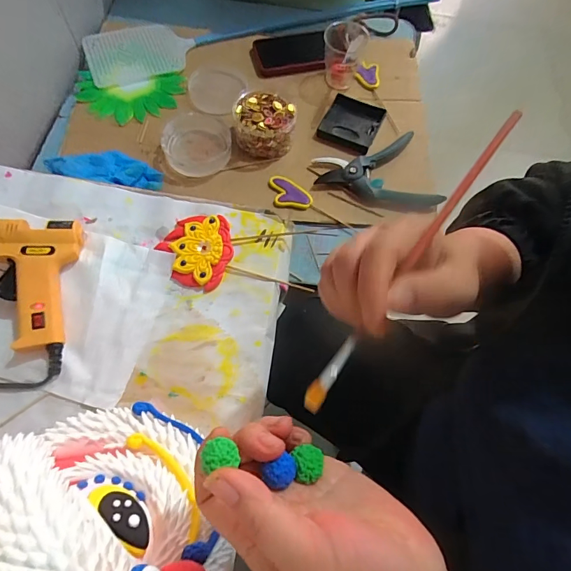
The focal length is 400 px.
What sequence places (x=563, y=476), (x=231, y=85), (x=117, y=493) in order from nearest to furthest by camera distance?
(x=563, y=476)
(x=117, y=493)
(x=231, y=85)

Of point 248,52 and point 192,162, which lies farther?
point 248,52

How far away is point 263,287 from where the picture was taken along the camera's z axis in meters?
0.399

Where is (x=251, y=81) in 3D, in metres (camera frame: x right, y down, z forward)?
(-0.062, -0.369, 0.728)

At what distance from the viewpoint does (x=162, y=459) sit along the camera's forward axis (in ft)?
0.921

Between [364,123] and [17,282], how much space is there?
57.0cm

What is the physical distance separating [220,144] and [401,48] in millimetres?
424

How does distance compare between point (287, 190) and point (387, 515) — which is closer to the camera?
point (387, 515)

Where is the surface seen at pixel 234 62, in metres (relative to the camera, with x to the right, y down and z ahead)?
(-0.094, -0.411, 0.741)

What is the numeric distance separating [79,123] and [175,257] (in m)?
0.413

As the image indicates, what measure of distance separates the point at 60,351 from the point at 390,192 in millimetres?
487

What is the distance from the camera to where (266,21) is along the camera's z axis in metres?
0.785

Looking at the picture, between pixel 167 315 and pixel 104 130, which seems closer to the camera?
pixel 167 315

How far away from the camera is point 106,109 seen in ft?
2.188

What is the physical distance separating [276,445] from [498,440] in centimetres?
12.7

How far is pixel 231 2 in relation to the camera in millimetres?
827

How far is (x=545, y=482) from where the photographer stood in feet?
0.637

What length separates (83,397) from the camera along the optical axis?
0.353m

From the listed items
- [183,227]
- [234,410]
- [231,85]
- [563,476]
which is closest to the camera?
[563,476]

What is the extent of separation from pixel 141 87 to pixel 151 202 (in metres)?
0.371

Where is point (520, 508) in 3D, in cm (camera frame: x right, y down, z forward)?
(11.8, 11.2, 20.2)

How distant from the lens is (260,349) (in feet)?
1.228

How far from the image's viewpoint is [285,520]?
0.168 meters
